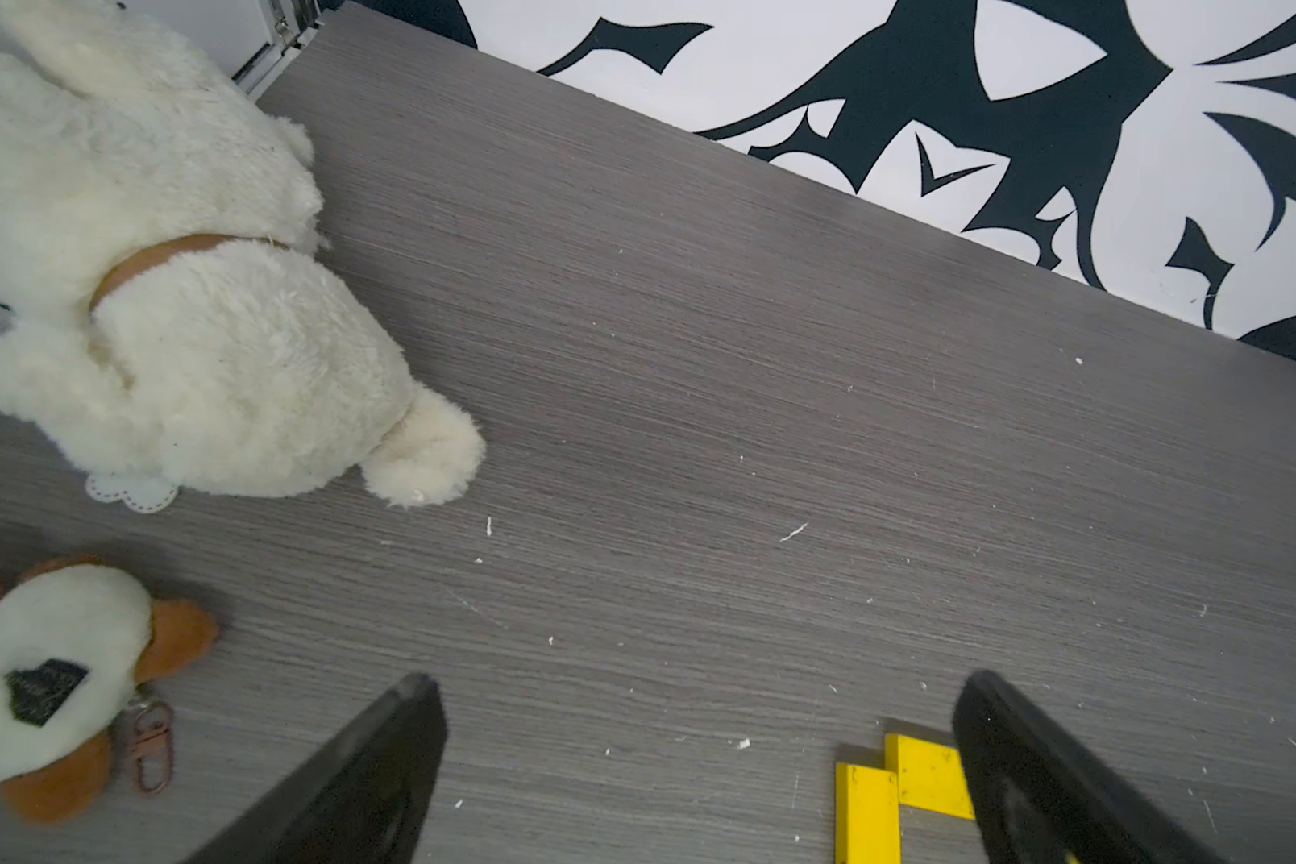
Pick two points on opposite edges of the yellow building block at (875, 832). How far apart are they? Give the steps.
Actual size ≈ 3.3 cm
Edges: (837, 832), (899, 832)
Size in pixels = 899 - 837 = 62 px
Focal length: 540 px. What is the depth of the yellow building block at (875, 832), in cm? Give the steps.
Distance from the camera = focal length * actual size / size in pixels = 540 * 3.3 / 62 = 28.7 cm
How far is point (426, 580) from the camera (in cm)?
28.4
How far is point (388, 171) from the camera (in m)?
0.405
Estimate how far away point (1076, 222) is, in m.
0.568
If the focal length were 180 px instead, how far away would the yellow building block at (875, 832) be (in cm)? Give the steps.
Distance from the camera = focal length * actual size / size in pixels = 180 * 3.3 / 62 = 9.6 cm
